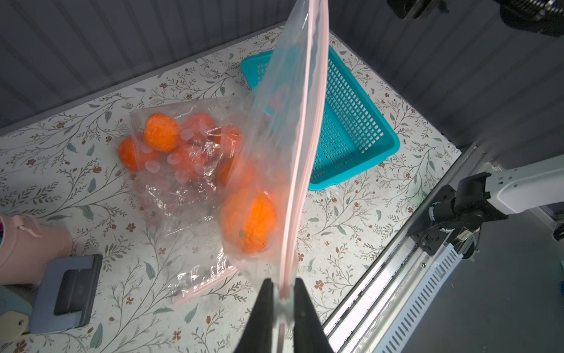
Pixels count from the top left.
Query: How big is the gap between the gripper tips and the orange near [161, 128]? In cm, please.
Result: Distance is 36.5 centimetres.
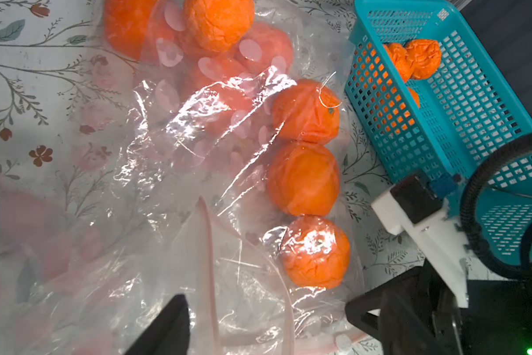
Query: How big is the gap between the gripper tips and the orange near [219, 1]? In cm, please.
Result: Distance is 22.5 centimetres.
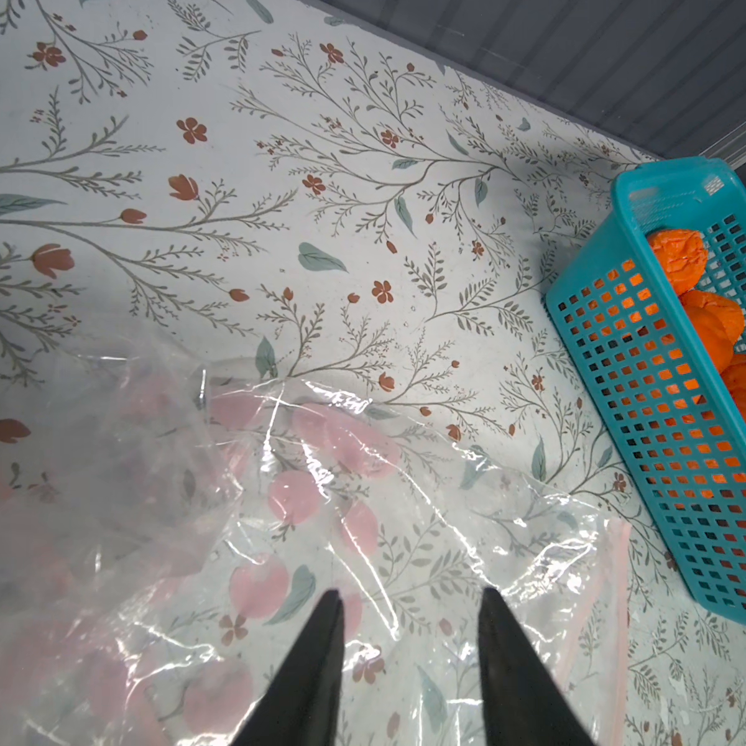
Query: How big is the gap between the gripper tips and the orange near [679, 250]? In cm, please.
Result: Distance is 43.9 centimetres.
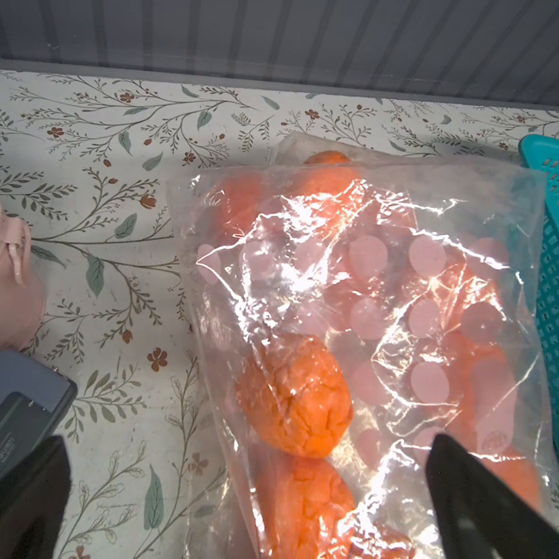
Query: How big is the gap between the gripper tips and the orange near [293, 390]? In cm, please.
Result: Distance is 9.9 centimetres.
